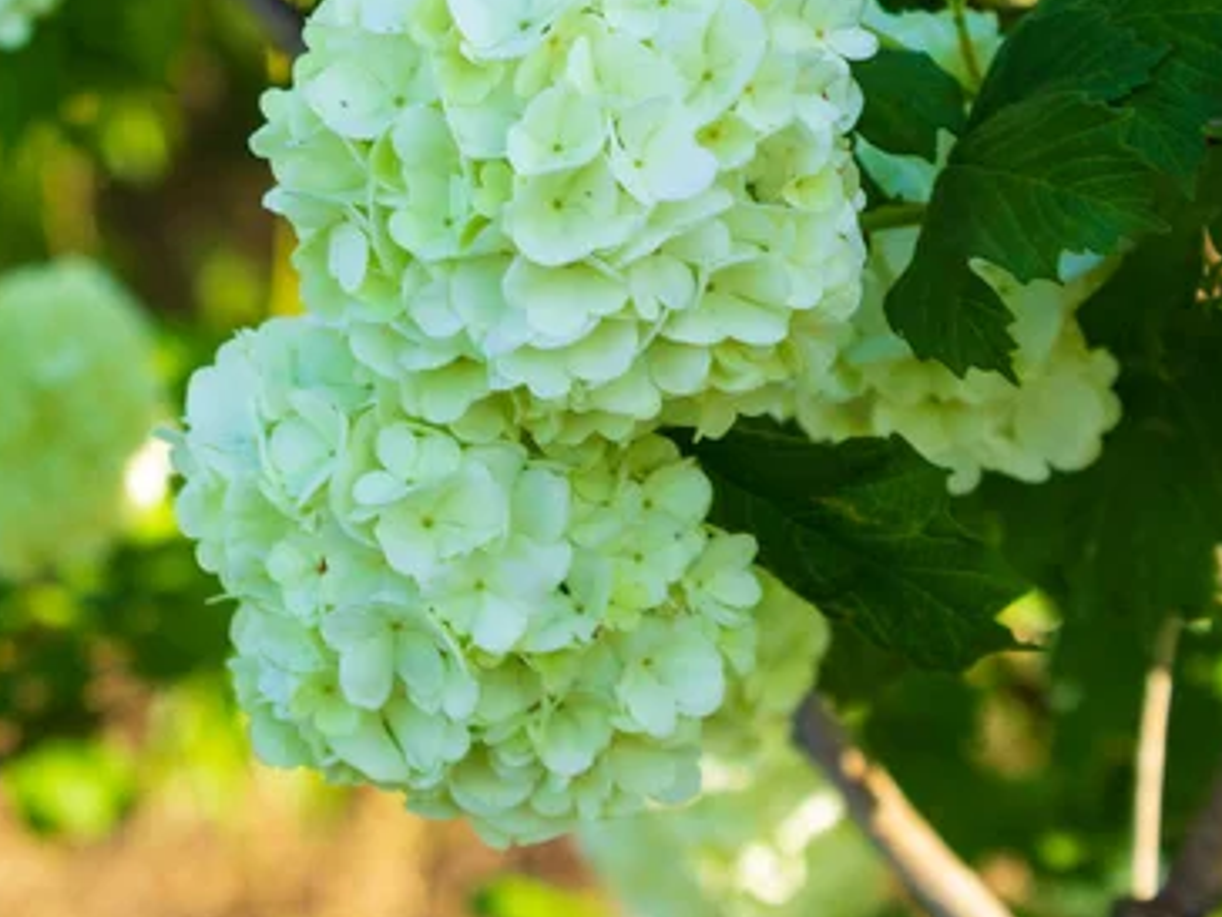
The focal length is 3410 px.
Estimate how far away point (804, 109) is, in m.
0.387
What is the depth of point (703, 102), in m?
0.385
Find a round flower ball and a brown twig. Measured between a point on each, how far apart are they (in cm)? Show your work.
Round flower ball: at (575, 152), depth ≈ 38.1 cm
Brown twig: at (1153, 760), depth ≈ 51.3 cm
Offset across the image ≈ 12.9 cm
Depth offset = 51.3 − 38.1 = 13.2 cm
Total distance = √(offset across the image² + depth offset²) = √(12.9² + 13.2²) = 18.5 cm
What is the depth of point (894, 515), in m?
0.403
